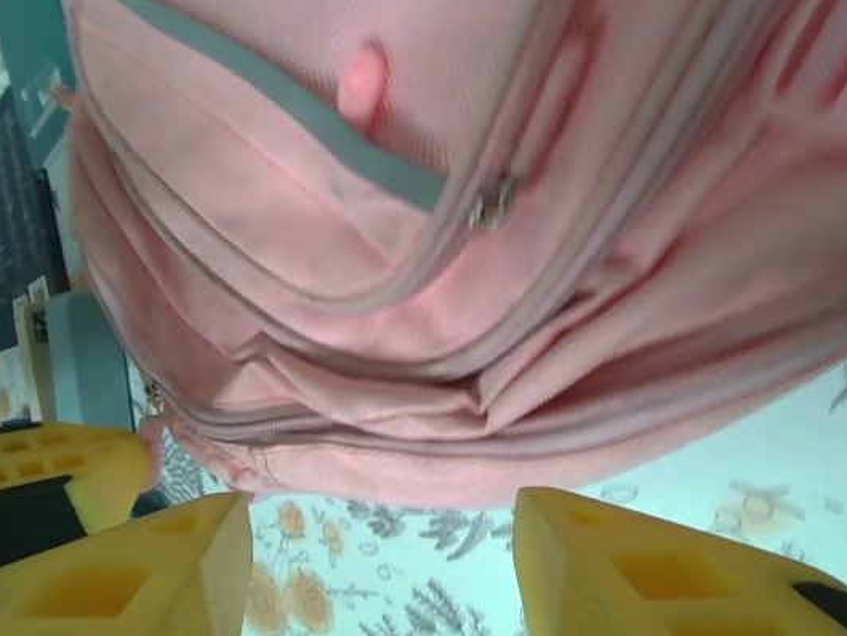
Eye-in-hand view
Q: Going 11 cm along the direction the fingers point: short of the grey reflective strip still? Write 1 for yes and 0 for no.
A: 0
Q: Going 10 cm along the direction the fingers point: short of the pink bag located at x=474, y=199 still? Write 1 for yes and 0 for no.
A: 0
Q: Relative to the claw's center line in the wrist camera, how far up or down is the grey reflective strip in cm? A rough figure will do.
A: Up: 3 cm
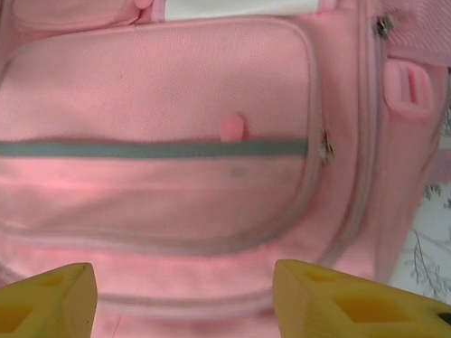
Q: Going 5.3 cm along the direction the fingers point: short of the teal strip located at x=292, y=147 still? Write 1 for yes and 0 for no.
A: 1
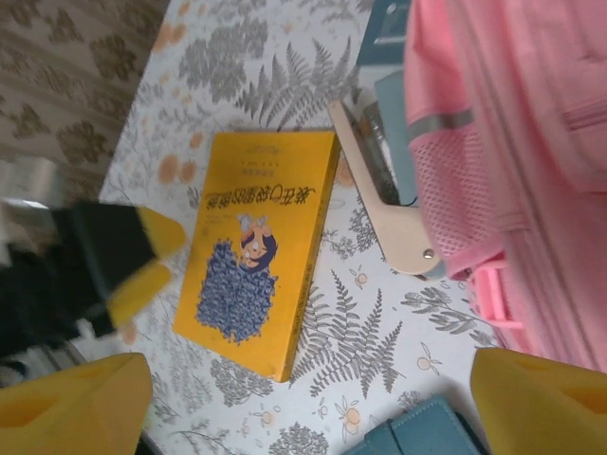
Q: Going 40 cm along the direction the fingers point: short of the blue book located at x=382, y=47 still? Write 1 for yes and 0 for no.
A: 0
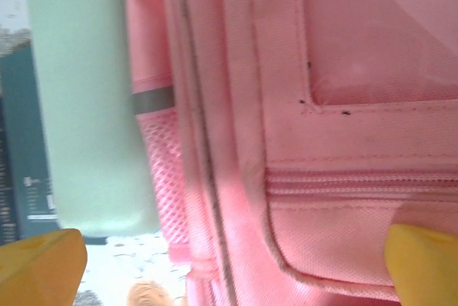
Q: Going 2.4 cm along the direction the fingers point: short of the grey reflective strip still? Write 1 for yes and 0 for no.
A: 1
